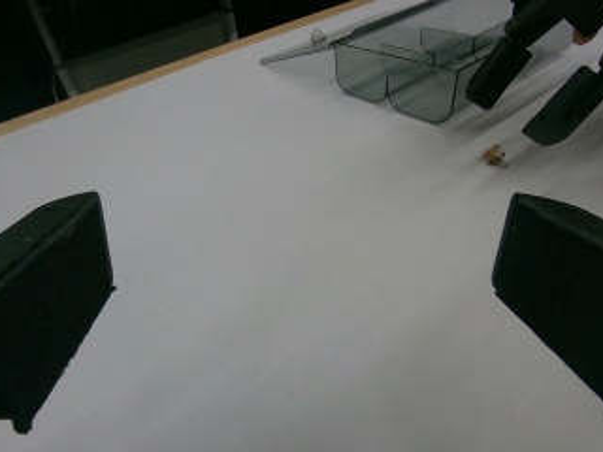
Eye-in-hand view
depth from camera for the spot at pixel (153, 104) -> 16.8 in
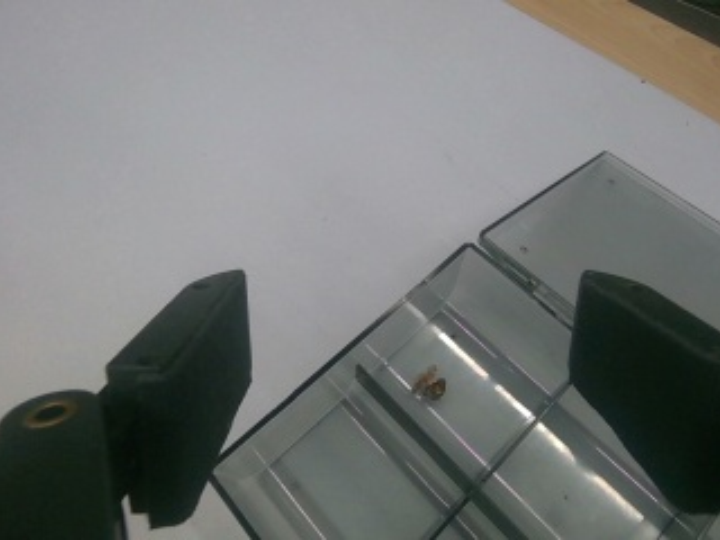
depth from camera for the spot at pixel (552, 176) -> 10.4 in
